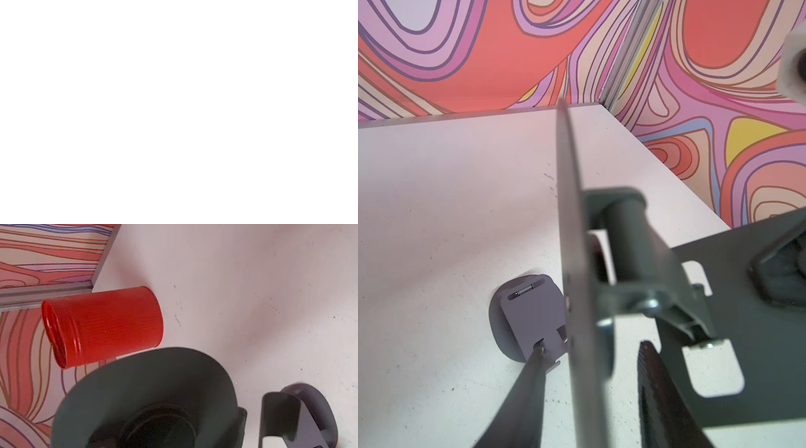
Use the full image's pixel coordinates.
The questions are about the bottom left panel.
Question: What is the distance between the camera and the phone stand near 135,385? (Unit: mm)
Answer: 154 mm.

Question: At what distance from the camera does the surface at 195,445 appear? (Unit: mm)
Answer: 164 mm.

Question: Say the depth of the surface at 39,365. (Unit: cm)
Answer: 80.0 cm.

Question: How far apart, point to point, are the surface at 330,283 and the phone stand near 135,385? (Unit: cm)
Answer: 21.8 cm.

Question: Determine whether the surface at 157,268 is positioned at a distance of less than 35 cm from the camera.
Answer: No.

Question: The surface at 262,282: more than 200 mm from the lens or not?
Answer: Yes.

